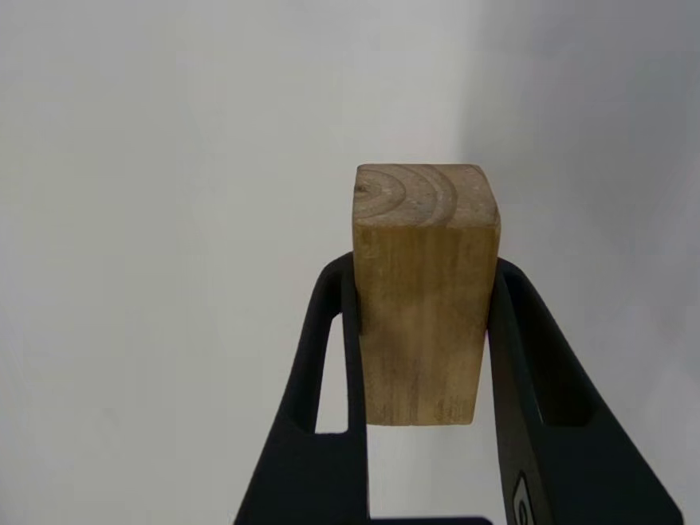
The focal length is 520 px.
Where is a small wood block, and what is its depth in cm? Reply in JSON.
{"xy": [424, 205], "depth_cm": 10.6}
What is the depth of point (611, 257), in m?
0.23
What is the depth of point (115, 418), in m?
0.35
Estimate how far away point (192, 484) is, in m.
0.37
